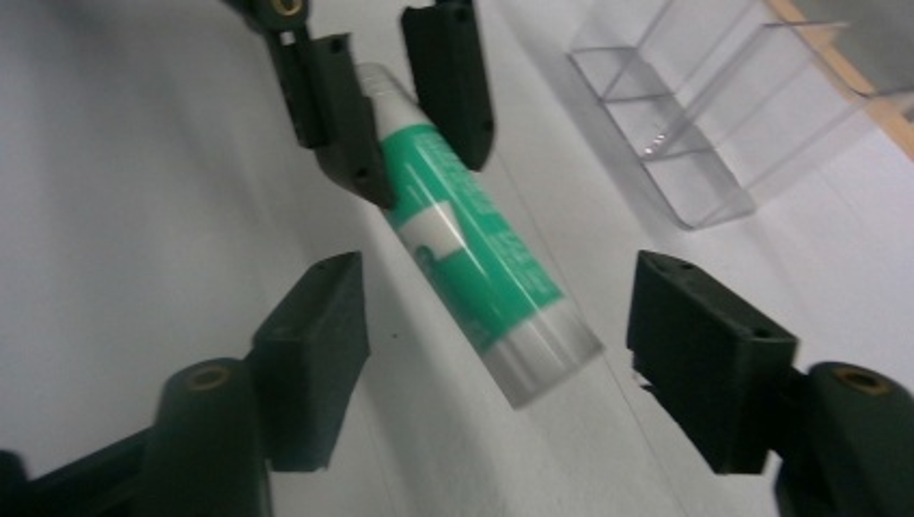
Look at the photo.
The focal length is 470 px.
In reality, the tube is 2.3cm wide.
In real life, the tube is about 7.3cm long.
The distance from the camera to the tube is 9.8cm.
